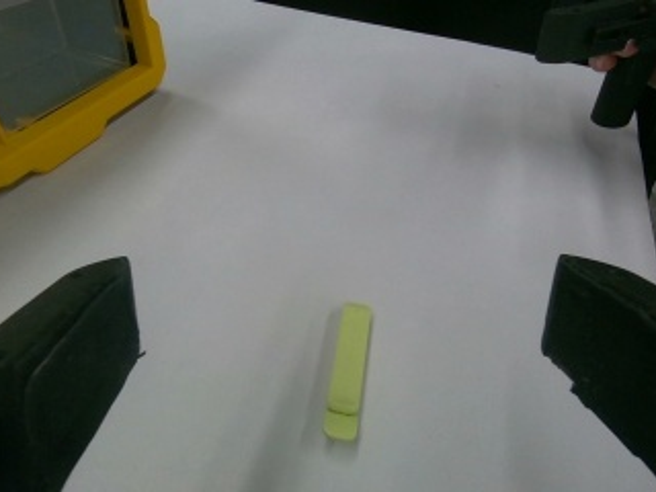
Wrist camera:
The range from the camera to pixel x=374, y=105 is 358 mm.
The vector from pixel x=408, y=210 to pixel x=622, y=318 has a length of 200 mm.
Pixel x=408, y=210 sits 275 mm from the camera.
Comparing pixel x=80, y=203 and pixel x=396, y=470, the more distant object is pixel x=80, y=203.
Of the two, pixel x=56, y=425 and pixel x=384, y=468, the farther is pixel x=384, y=468.
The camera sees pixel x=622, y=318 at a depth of 78 mm.
